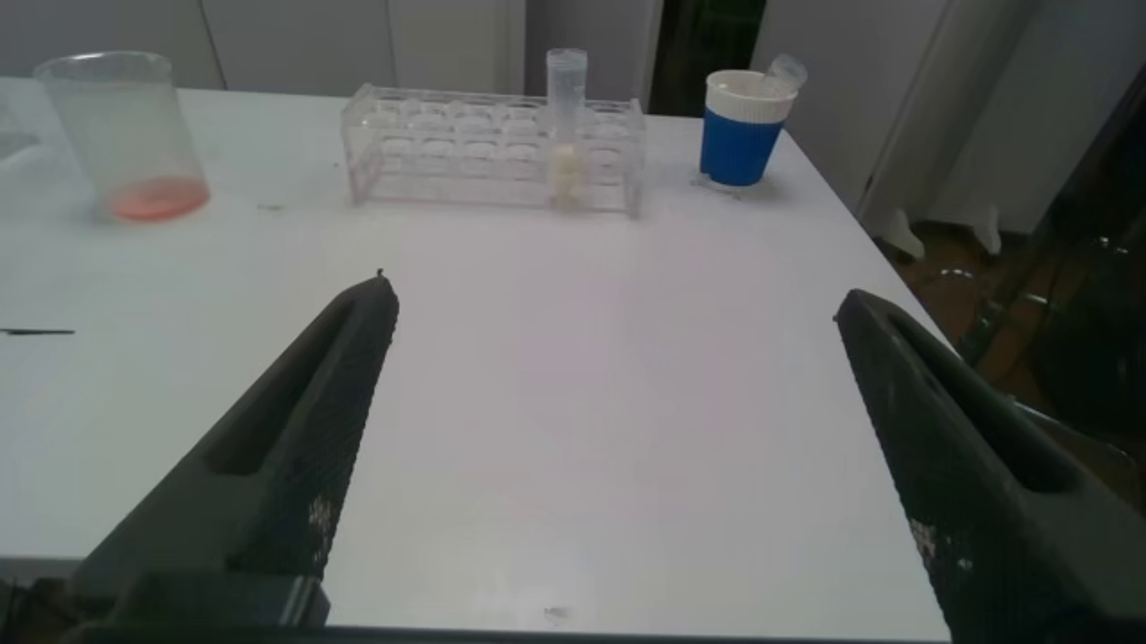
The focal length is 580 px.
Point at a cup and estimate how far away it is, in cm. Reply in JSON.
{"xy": [110, 88], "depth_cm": 38.3}
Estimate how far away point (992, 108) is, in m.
1.68
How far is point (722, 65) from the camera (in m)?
2.45
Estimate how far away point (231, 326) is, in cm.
35.9
